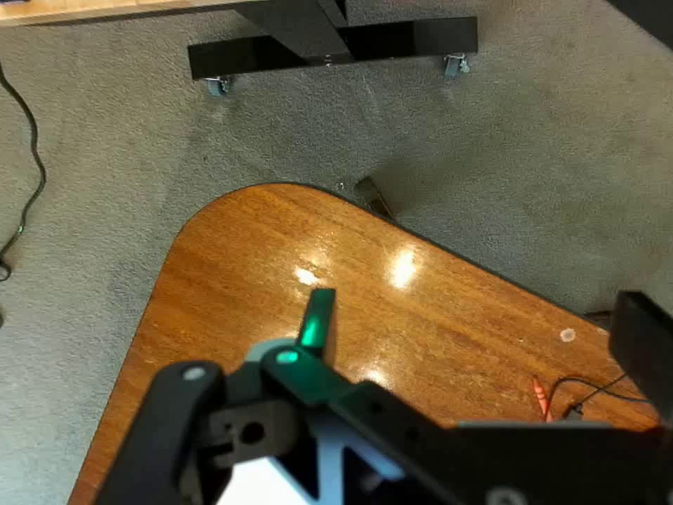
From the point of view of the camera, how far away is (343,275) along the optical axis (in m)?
0.537

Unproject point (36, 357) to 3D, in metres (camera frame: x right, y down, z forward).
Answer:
(-0.854, 0.300, 1.540)

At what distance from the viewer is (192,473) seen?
0.085m

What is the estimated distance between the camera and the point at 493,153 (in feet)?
3.984

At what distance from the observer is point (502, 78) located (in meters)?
1.176

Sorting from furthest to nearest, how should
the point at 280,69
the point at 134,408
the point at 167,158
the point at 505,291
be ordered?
the point at 167,158 → the point at 280,69 → the point at 134,408 → the point at 505,291

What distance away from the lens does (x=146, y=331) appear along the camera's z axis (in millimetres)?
582

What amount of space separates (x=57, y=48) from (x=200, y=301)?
42.59 inches

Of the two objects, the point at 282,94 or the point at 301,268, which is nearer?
the point at 301,268

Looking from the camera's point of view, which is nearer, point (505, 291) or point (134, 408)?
point (505, 291)

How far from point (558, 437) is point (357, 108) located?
1.212 meters

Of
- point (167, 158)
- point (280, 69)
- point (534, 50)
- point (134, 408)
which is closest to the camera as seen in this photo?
point (134, 408)

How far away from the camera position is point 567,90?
1161 millimetres

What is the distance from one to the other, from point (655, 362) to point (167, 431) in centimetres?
11.9

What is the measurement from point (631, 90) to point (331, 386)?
1.307 m

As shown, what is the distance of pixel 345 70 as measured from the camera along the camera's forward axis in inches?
48.28

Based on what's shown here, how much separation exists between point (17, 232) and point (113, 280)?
286 millimetres

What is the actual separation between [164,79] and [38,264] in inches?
24.69

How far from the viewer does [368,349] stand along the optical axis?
21.77 inches

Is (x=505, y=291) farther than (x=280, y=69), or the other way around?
(x=280, y=69)

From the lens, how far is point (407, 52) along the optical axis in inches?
43.96

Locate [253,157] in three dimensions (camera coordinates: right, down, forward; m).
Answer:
(-0.206, -0.238, 1.310)

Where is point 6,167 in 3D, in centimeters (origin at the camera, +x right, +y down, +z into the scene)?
(-86.2, -22.4, 142.3)
